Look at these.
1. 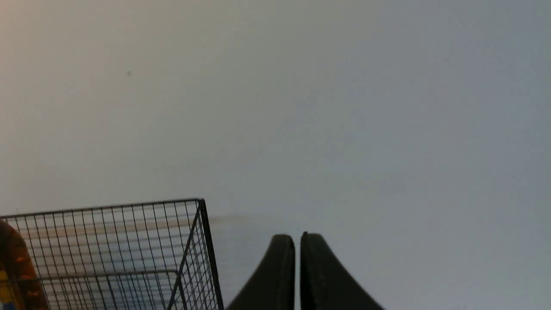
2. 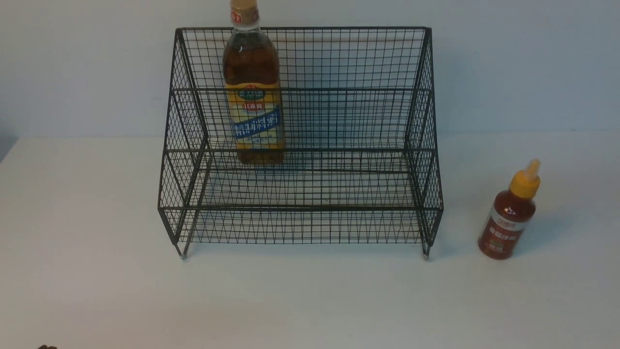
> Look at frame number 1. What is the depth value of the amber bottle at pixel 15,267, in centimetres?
44 cm
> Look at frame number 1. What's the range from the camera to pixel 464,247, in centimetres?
48 cm
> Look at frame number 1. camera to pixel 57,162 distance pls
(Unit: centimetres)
52 cm
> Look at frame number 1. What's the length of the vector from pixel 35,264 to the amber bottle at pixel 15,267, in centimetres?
13 cm
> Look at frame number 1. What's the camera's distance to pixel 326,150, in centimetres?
46 cm
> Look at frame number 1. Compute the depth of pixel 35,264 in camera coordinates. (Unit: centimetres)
56 cm
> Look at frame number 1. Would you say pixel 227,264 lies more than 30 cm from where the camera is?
yes
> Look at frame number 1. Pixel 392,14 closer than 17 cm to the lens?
no
